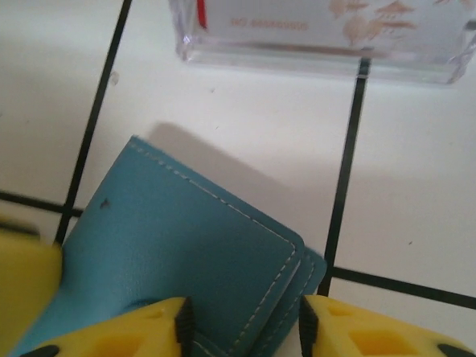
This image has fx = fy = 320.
### how much left or right till im lined up with the card holder near 161,233
In cm, please. Tell me briefly.
My estimate is 2.6 cm left.

### Distance from the jaw tips to the card holder near 161,233 along the approach axis? In cm, please. Tell me briefly.
It's 1.6 cm.

